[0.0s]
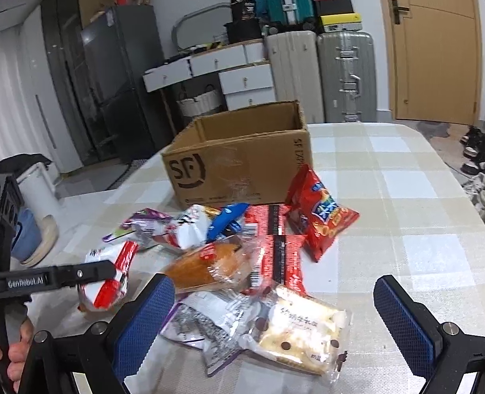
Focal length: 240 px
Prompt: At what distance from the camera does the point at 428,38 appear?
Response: About 136.0 cm

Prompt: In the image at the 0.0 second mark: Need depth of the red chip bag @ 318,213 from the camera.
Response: About 27.8 cm

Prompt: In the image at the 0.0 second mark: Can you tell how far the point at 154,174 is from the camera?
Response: About 61.2 cm

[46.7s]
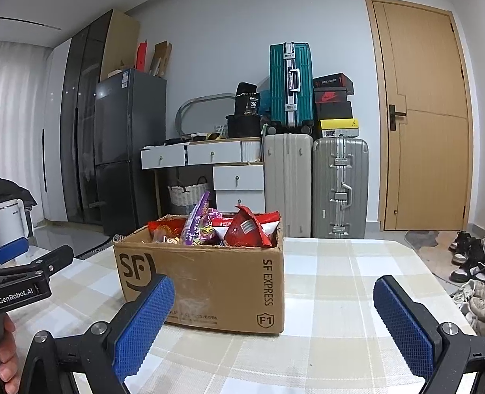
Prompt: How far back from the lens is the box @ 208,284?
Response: About 25.8 cm

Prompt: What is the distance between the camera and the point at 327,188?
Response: About 162.0 cm

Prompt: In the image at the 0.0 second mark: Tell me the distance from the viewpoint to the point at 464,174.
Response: About 102.9 cm

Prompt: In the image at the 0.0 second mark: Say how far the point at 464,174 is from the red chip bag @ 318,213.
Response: About 149.0 cm

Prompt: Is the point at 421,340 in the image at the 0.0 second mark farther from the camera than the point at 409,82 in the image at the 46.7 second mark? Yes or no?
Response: No

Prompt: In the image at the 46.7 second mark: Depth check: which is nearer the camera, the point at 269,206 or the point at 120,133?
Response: The point at 269,206

